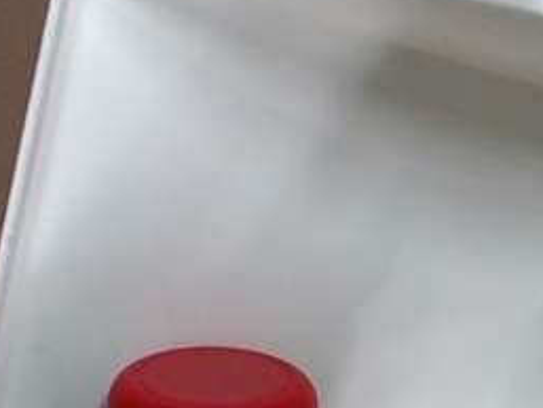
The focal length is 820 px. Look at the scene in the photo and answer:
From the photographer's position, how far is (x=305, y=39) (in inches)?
6.14

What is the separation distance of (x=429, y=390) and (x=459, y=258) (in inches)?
1.17

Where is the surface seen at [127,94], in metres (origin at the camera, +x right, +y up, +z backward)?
(-0.027, 0.020, -0.154)

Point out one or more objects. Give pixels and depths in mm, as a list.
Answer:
- button (212, 404): 143 mm
- drawer floor (491, 263): 175 mm

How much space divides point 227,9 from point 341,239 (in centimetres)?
5.1

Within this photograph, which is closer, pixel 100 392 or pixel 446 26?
pixel 446 26

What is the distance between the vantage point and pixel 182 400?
5.66 inches

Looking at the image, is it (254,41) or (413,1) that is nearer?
(413,1)

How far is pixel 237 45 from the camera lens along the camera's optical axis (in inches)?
6.13

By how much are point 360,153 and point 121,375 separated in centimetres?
6.4

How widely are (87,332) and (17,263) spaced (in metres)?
0.019

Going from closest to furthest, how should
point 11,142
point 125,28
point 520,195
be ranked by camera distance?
1. point 125,28
2. point 520,195
3. point 11,142

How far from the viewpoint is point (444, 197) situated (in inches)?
6.71

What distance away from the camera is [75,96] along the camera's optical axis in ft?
0.497

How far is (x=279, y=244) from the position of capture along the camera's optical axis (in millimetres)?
165

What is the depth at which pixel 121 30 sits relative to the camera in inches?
5.99

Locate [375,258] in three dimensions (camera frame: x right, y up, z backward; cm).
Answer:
(2.2, -1.2, -17.0)

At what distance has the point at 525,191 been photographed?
0.173 metres
